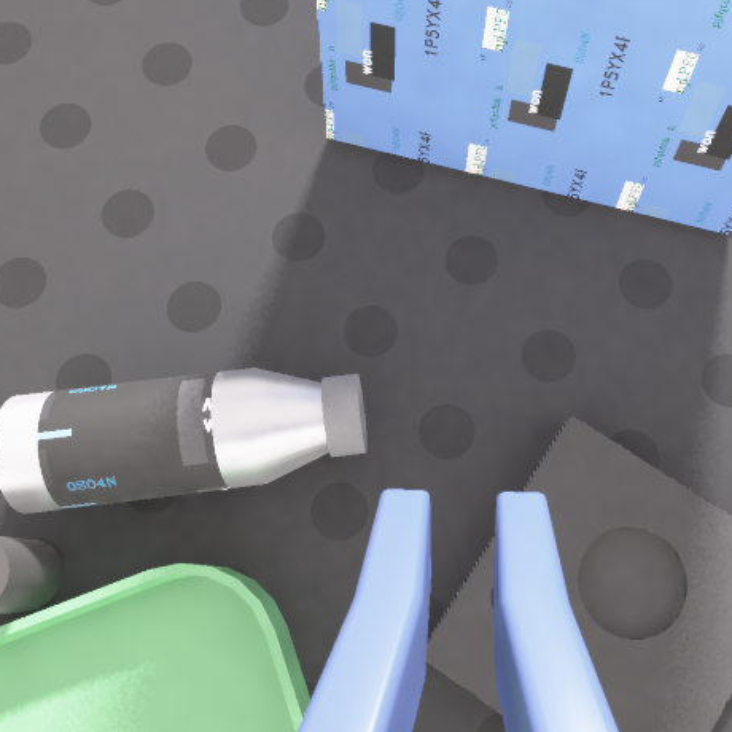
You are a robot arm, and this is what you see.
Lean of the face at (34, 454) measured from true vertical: 77 deg
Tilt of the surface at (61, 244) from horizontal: 0 deg
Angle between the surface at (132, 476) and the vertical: 43 deg
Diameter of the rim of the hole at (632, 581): 4 cm
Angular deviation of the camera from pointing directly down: 15 deg
